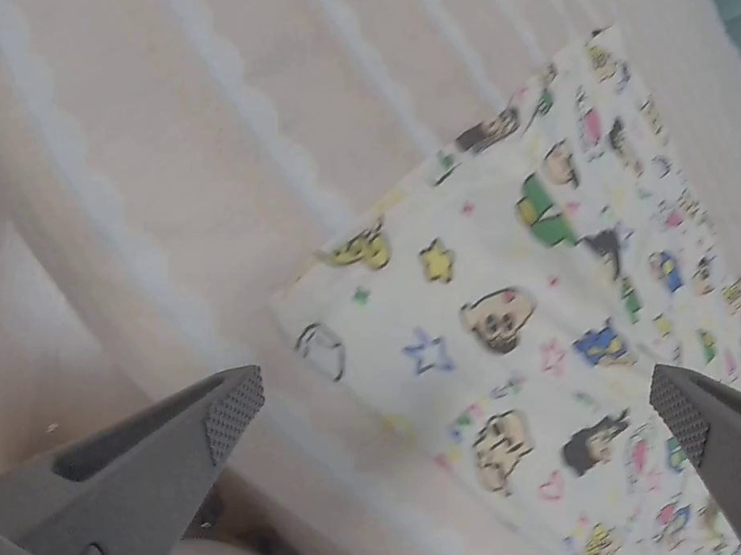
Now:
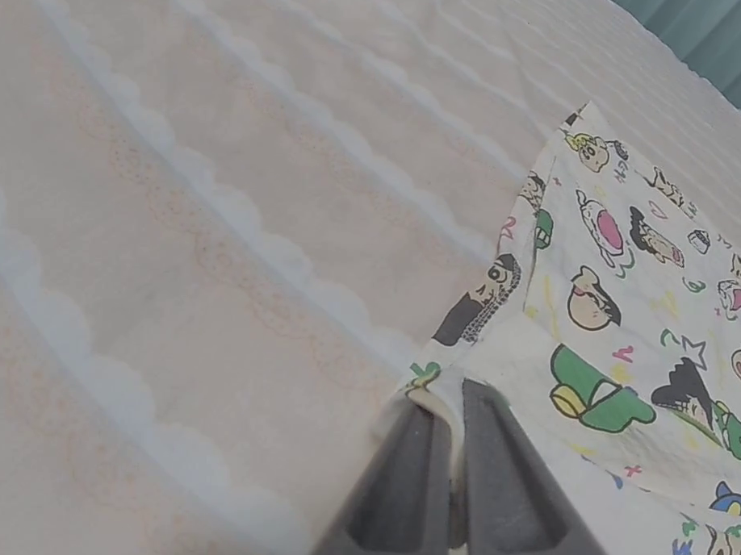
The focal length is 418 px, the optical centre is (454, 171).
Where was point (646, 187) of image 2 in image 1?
[635, 108]
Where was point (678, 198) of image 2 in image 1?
[657, 127]
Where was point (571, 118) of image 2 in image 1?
[596, 31]
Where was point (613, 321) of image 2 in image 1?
[572, 182]
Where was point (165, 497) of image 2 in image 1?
[274, 180]
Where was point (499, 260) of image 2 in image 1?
[507, 110]
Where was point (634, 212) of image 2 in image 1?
[618, 121]
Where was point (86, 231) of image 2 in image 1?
[244, 4]
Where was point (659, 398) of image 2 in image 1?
[585, 240]
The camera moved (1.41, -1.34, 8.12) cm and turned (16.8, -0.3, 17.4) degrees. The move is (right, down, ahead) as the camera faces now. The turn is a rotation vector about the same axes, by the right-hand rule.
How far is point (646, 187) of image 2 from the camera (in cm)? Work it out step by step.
Match in image 1: (635, 108)
Lens distortion: too large to triangulate
Depth by eye ≈ 34.7 cm
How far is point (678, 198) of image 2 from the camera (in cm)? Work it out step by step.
Match in image 1: (657, 127)
Lens distortion: too large to triangulate
Depth by eye ≈ 36.1 cm
